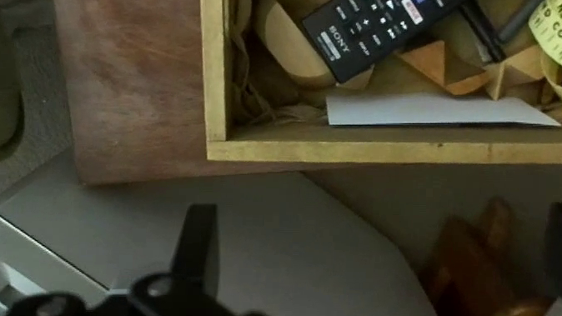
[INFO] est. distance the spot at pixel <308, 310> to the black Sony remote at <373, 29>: 0.271 m
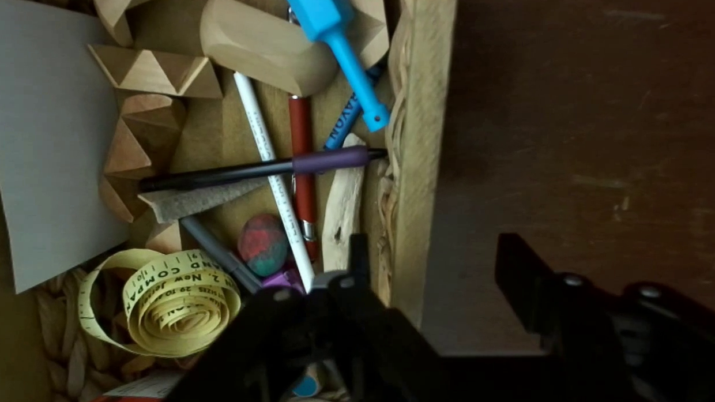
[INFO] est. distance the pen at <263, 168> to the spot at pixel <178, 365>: 0.123 m
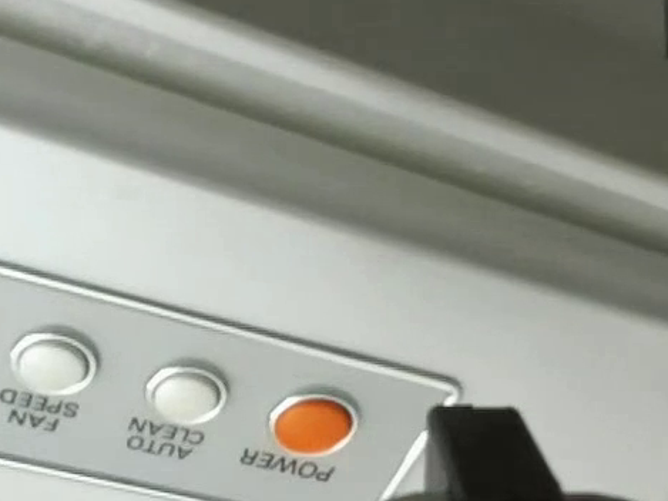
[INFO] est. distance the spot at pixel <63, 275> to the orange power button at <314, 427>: 0.060 m
